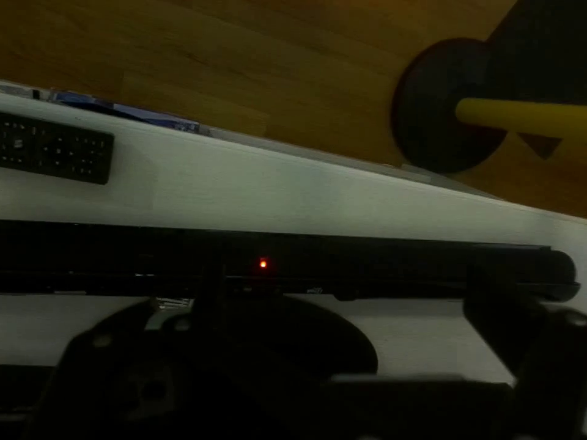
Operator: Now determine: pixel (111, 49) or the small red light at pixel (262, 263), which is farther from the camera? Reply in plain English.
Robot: Between pixel (111, 49) and the small red light at pixel (262, 263), the more distant from the lens is pixel (111, 49).
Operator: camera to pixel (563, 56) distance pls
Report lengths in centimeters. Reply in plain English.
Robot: Relative to the camera, pixel (563, 56) sits at a depth of 125.6 centimeters.
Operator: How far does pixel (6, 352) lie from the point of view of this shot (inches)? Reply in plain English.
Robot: From where the picture was taken, pixel (6, 352) is about 20.3 inches away.
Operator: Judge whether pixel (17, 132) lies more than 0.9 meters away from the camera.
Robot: No.
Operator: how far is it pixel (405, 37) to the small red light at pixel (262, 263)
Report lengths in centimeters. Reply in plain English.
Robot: Taking depth into account, pixel (405, 37) and the small red light at pixel (262, 263) are 92.5 centimeters apart.
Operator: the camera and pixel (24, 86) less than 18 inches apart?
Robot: No.
